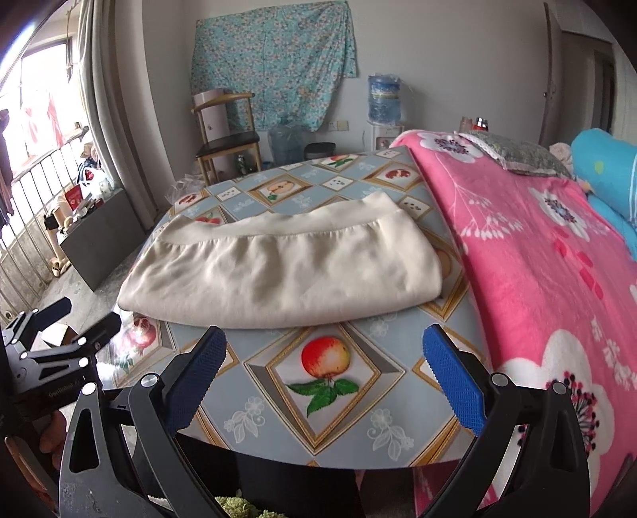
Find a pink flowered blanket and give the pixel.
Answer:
(550, 255)

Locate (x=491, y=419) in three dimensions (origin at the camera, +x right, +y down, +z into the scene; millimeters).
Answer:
(47, 45, 46)

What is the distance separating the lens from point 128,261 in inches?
45.35

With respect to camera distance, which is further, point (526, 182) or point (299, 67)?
point (299, 67)

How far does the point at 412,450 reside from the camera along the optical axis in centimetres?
17.0

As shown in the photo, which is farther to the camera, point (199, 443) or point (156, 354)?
point (156, 354)

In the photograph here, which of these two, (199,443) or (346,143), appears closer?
(199,443)

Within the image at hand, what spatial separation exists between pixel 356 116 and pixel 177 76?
1497 millimetres

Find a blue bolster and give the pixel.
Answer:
(609, 179)

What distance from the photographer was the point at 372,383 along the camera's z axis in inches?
9.05

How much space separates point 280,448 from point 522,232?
507 millimetres

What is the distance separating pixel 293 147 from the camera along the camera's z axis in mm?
1727

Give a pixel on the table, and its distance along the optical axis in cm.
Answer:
(342, 411), 21.0 cm

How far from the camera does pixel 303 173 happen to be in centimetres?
62.9

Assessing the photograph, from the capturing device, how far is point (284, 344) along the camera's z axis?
0.274m

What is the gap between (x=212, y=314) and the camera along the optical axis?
0.907ft

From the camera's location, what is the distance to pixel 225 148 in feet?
4.038

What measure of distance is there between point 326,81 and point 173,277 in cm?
185.3

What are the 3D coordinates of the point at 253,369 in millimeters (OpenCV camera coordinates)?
(-81, 123, 249)

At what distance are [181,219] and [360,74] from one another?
1.785 metres
